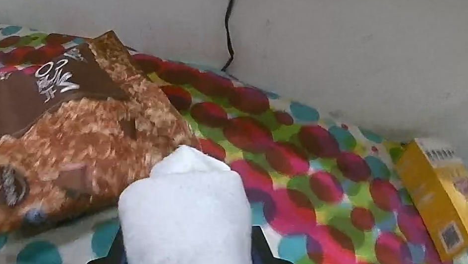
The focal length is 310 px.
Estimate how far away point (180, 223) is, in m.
0.098
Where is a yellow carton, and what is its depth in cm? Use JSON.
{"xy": [448, 199], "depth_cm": 13.8}
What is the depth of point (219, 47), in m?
0.228
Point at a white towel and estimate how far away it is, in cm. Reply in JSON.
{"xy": [186, 219], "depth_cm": 9.9}
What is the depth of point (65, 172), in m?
0.127
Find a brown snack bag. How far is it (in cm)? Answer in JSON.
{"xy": [43, 147], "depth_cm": 13.1}
